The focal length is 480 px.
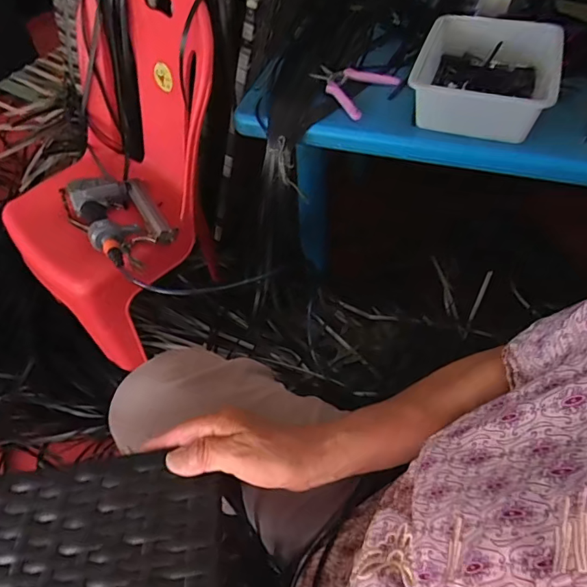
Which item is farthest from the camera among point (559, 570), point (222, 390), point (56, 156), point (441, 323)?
point (56, 156)

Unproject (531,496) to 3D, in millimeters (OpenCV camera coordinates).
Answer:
(123, 104, 248)

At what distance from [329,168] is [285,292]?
0.298 meters

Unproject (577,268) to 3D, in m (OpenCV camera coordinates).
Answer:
(0.759, -0.067, 1.303)

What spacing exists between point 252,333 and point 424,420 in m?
0.691

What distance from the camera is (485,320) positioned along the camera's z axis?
104.8 cm

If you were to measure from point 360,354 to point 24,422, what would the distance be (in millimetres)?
717

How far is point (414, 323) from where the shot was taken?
1.063 meters

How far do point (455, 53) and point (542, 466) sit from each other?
0.814 m

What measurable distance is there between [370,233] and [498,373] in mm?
856

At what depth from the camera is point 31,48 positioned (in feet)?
5.783

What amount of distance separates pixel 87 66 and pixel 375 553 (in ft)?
3.248

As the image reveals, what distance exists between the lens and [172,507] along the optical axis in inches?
14.22

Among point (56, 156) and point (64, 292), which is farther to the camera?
point (56, 156)

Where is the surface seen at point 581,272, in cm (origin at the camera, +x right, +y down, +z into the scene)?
(77.5, -5.5, 131.3)

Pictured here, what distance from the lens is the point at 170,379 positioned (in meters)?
0.486

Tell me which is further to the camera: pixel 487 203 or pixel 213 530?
pixel 487 203

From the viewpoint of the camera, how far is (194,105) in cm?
81.7

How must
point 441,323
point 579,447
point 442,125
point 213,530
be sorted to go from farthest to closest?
point 441,323
point 442,125
point 213,530
point 579,447

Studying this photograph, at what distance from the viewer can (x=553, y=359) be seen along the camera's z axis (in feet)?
1.147

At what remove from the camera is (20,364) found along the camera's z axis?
3.467 ft

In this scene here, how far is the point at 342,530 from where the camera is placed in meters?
0.420

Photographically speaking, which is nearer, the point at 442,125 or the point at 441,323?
the point at 442,125
